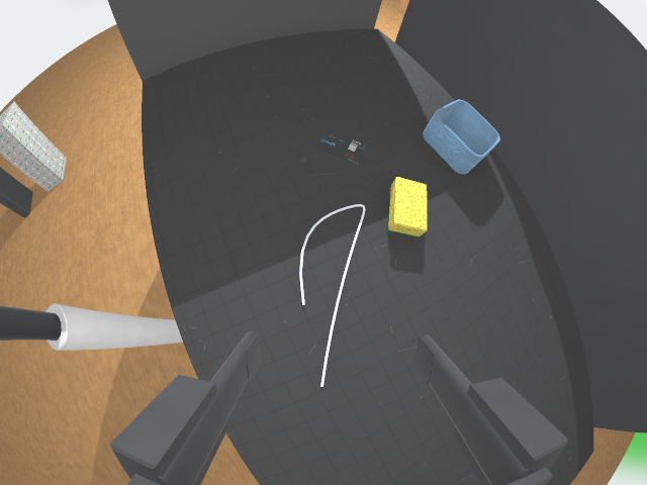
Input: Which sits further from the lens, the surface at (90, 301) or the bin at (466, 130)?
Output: The surface at (90, 301) is deeper.
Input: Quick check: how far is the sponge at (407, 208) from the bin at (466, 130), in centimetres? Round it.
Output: My estimate is 34cm.
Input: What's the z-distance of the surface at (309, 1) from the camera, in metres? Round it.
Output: 0.52m.
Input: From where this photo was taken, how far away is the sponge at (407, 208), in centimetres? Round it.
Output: Close to 40cm.
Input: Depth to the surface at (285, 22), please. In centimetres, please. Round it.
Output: The surface at (285, 22) sits about 57cm away.
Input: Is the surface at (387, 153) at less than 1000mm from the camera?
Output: yep
